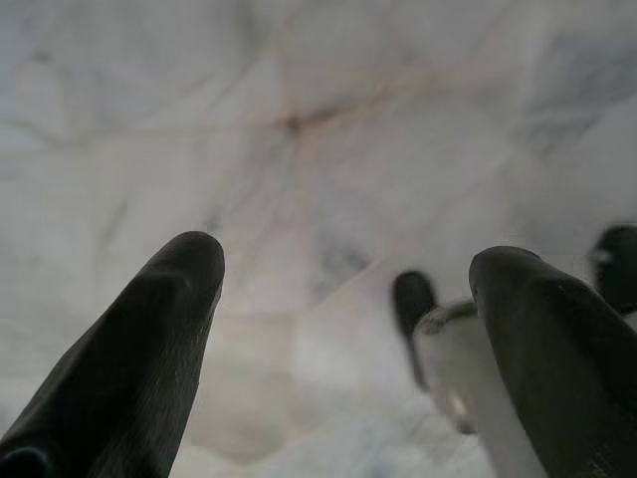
### distance from camera to point (258, 164)? Use a full sentence.
Point (258, 164) sits 65.1 centimeters from the camera.

### distance from camera to point (307, 161)? Use a full sentence.
Point (307, 161) sits 64.1 centimeters from the camera.

### distance from camera to point (49, 299)? Use a full sentence.
Point (49, 299) sits 82.5 centimeters from the camera.

### distance from camera to point (237, 235)? Use a full sentence.
Point (237, 235) sits 65.7 centimeters from the camera.

